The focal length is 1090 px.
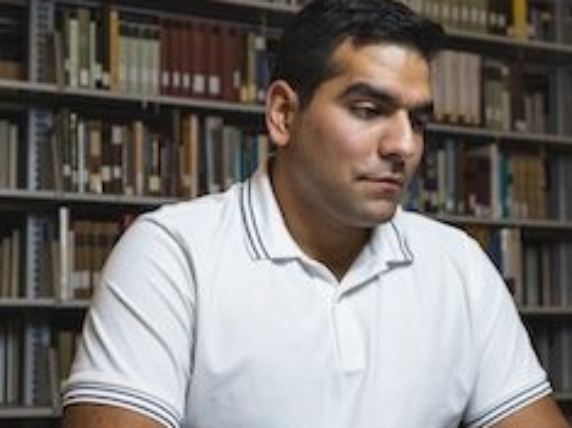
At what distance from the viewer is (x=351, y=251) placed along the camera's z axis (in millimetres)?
1564

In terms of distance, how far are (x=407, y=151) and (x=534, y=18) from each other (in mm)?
2611

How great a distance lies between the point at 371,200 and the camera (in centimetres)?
149

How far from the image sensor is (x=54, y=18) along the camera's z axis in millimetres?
3216

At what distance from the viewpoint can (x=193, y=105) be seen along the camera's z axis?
317cm

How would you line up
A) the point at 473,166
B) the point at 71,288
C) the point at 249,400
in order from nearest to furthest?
the point at 249,400, the point at 71,288, the point at 473,166

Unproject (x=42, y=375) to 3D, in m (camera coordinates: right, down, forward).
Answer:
(-0.68, 0.45, 3.06)

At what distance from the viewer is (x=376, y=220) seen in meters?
1.51

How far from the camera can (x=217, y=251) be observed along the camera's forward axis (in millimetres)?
1448

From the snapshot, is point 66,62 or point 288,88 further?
point 66,62

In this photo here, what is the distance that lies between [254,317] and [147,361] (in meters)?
0.17

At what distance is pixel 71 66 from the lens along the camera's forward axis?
10.2 ft

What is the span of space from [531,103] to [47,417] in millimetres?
2004

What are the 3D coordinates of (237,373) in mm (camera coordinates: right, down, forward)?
(-62, 204, 1393)

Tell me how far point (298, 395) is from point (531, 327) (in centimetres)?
252

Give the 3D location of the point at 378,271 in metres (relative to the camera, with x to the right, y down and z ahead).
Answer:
(0.13, 0.08, 1.52)

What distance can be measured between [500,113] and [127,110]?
4.10 feet

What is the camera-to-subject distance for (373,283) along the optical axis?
151cm

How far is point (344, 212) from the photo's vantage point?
1507 millimetres

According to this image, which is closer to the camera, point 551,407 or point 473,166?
point 551,407

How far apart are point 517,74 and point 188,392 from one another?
2630mm

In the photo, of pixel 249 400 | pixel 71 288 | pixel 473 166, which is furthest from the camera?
pixel 473 166
